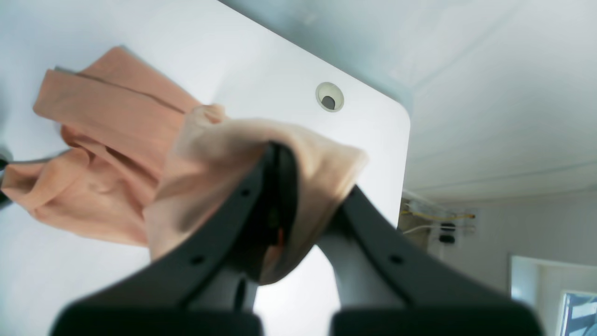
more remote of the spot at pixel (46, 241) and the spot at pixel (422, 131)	The spot at pixel (422, 131).
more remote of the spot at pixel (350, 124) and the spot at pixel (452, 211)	The spot at pixel (452, 211).
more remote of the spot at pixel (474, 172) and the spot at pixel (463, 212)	The spot at pixel (463, 212).
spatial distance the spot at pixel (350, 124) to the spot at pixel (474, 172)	847 mm.
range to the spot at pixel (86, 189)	327 mm.
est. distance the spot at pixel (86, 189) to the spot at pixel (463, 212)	1734 mm.
